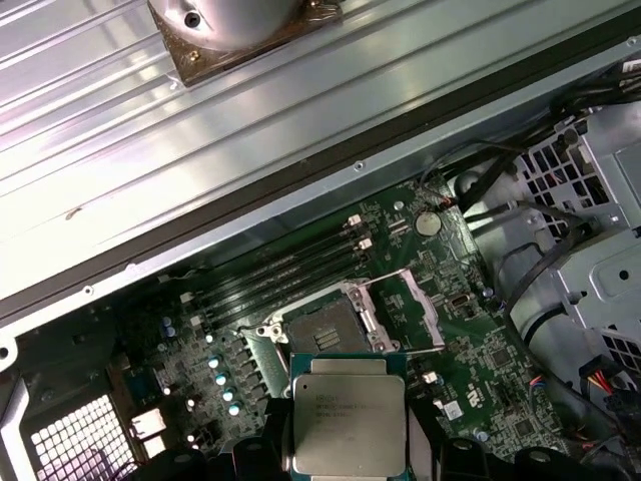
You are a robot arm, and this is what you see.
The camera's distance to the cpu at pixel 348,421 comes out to 0.142 m.
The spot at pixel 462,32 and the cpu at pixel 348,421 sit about 0.358 m from each other.
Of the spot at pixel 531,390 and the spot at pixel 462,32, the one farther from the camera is the spot at pixel 462,32.
